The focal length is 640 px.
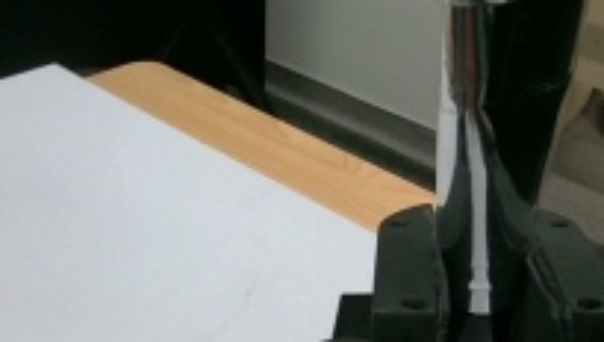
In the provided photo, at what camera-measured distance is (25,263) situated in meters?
0.417

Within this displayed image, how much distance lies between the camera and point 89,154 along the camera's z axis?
0.522 m

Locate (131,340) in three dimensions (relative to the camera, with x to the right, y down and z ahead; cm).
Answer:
(-9.1, 9.3, 36.3)

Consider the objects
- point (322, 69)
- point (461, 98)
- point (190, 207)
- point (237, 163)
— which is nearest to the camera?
point (461, 98)

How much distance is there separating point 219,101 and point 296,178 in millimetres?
148

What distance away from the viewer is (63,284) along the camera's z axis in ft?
1.317

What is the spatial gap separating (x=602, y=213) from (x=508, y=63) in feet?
5.317

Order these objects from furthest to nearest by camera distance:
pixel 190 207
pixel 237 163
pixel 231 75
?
pixel 231 75 > pixel 237 163 > pixel 190 207

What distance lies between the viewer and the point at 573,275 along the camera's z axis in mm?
77

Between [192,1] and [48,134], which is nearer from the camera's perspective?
[48,134]

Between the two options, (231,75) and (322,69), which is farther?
(322,69)

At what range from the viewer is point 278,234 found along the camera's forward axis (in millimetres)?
439

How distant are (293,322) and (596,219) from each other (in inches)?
52.90

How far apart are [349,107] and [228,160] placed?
135.3 cm

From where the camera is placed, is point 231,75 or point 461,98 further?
point 231,75

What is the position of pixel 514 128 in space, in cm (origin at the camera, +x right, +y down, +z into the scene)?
(2.5, -0.5, 7.3)

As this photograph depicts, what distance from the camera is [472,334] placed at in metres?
0.086

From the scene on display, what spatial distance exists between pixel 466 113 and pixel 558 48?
1.2 centimetres

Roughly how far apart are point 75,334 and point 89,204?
12.1cm

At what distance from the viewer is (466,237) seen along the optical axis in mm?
80

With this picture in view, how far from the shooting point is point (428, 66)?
1.593m

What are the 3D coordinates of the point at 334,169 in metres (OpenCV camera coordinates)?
(0.029, -0.001, 0.542)

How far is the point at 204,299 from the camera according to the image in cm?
38.8
